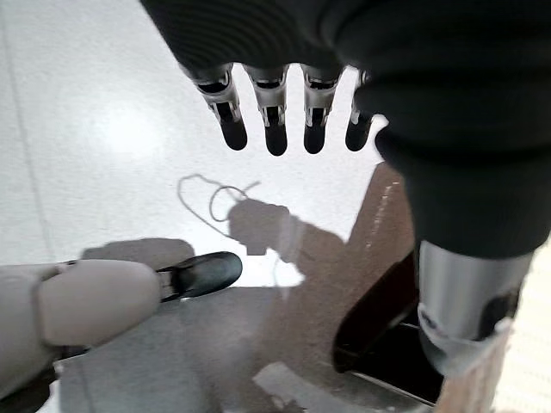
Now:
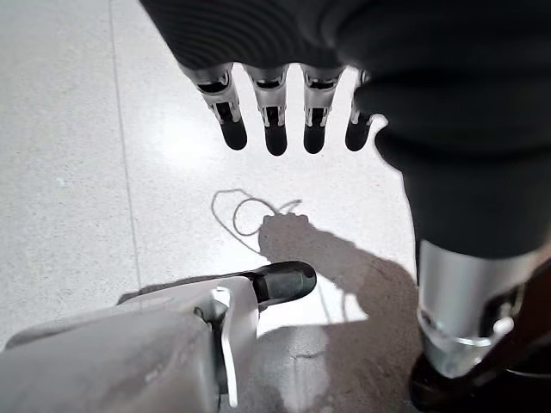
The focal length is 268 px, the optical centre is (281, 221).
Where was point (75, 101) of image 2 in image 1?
out of view
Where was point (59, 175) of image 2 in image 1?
out of view
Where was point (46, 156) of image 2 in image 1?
out of view
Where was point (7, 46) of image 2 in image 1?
out of view
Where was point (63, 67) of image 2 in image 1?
out of view
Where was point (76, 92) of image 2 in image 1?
out of view
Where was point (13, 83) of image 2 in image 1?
out of view
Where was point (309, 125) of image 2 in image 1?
on the gripper
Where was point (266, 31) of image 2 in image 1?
on the gripper
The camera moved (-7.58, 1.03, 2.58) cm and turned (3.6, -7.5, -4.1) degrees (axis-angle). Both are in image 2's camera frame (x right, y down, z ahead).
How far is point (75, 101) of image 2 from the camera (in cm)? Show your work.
Same point in image 1: out of view, so can't triangulate
Depth by eye ≈ 51.8 cm
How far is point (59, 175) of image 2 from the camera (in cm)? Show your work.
Same point in image 1: out of view, so can't triangulate
Depth by eye ≈ 48.7 cm
